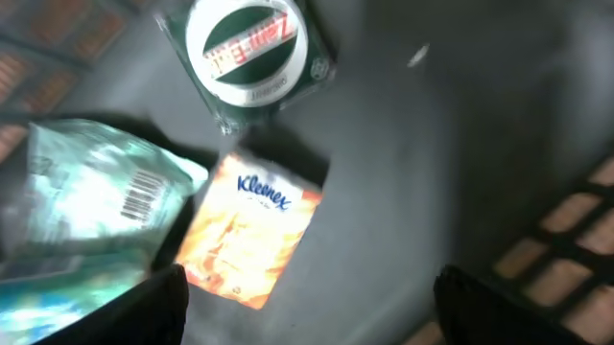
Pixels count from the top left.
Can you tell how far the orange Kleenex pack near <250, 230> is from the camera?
roughly 15.7 cm

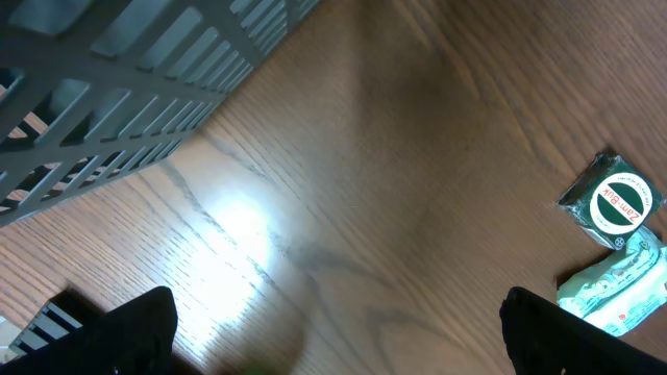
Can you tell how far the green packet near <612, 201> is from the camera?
roughly 29.8 cm

